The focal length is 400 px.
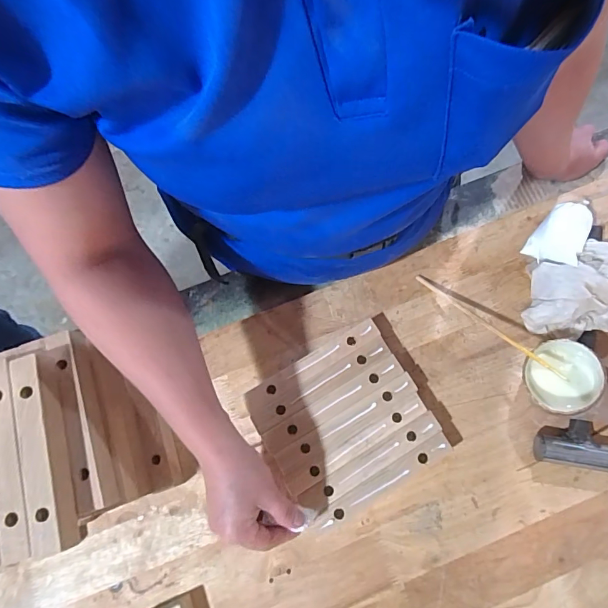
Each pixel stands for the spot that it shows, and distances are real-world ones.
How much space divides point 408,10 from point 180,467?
49.2cm

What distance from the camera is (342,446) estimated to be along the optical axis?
17.93 inches

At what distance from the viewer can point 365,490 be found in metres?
0.440

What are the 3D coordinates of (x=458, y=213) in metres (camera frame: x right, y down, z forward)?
(0.220, -0.126, 0.539)

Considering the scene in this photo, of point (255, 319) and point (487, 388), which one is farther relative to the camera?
point (255, 319)

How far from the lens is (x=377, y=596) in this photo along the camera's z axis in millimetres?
433

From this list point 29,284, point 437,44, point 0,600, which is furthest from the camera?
point 29,284

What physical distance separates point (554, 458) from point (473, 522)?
11.6cm

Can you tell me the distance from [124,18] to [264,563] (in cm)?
49.6

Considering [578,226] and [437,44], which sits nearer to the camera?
[437,44]

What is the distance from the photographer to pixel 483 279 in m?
0.493

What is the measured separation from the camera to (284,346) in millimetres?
524

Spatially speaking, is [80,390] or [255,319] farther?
[255,319]

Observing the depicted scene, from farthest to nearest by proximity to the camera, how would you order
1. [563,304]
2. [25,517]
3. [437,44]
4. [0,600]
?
[0,600] > [563,304] > [25,517] > [437,44]

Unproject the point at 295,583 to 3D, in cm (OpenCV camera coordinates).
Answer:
(-0.5, 30.9, 45.0)

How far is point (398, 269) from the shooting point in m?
0.517

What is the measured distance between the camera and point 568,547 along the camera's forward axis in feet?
1.343

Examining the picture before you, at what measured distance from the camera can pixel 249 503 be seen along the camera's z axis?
1.252 ft

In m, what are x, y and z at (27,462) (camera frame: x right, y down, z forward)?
(-0.238, 0.141, 0.402)

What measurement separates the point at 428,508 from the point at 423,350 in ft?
0.600

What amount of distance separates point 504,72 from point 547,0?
44 millimetres

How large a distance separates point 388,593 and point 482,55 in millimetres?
503

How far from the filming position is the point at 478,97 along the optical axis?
19.9 centimetres
